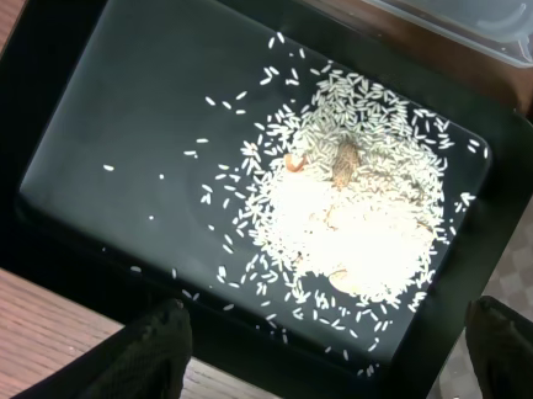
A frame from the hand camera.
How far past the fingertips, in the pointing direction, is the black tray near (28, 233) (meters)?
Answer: 0.124 meters
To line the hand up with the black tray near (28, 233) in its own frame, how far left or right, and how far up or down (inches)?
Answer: left 6.9 inches, down 2.3 inches
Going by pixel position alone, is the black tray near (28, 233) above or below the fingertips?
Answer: above
